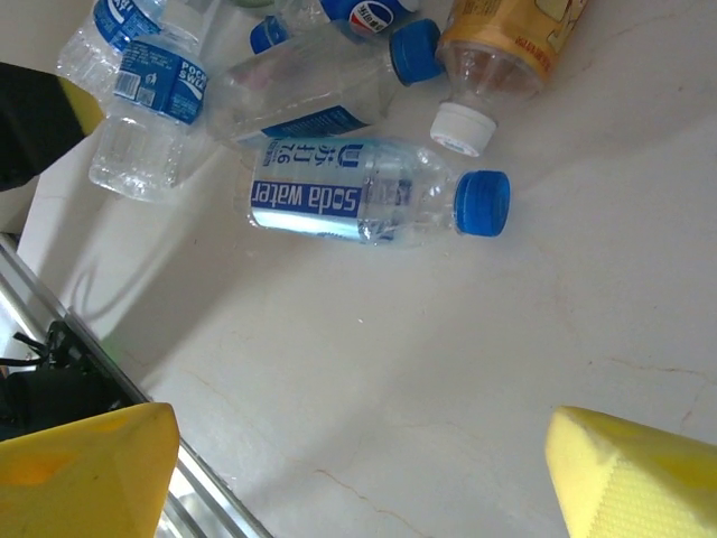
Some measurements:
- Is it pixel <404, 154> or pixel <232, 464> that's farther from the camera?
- Pixel <232, 464>.
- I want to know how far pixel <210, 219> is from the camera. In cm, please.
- 36.8 centimeters.
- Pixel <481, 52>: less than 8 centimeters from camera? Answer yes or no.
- No.
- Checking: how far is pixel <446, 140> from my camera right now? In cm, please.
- 22.8 centimeters.
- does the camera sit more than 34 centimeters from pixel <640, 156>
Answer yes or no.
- No.
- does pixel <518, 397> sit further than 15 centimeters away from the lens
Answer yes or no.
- Yes.
